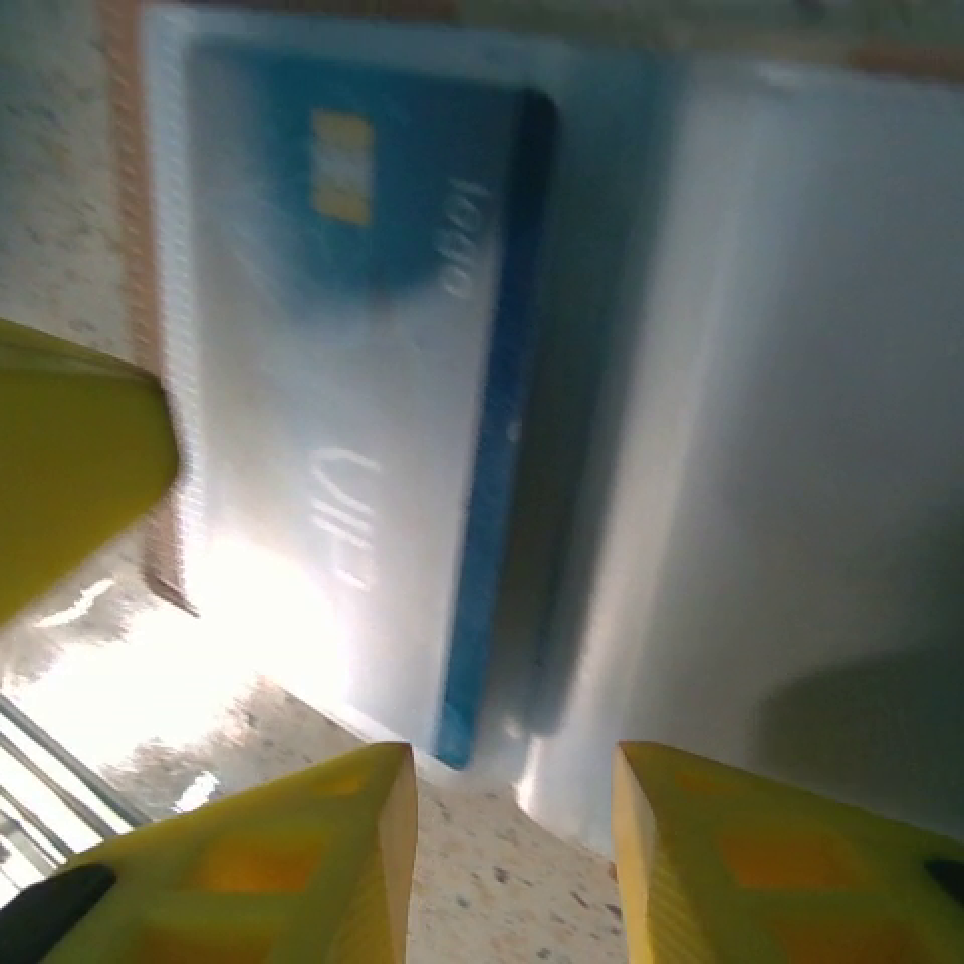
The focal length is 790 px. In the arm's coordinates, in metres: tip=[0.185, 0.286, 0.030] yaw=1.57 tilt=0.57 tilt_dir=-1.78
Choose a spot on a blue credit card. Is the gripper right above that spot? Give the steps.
Blue credit card: at (366, 209)
Going straight down, the gripper lands at: (554, 735)
Error right in the picture ≈ -0.021 m
Error up in the picture ≈ 0.064 m
Picture right, in the arm's axes = (cos(yaw), sin(yaw)) = (cos(1.57), sin(1.57)) = (0.001, 1.000)
Picture up, in the arm's axes = (-sin(yaw), cos(yaw)) = (-1.000, 0.001)
Move = error right × picture right + error up × picture up = -0.021 × (0.001, 1.000) + 0.064 × (-1.000, 0.001) = (-0.064, -0.021) m
Goal = tip + move = (0.185, 0.286) + (-0.064, -0.021) = (0.121, 0.265) m
Length of the move = √((-0.064)² + (-0.021)²) = 0.067 m
Lined up (within 0.02 m)? 0.067 ≥ 0.02, so no
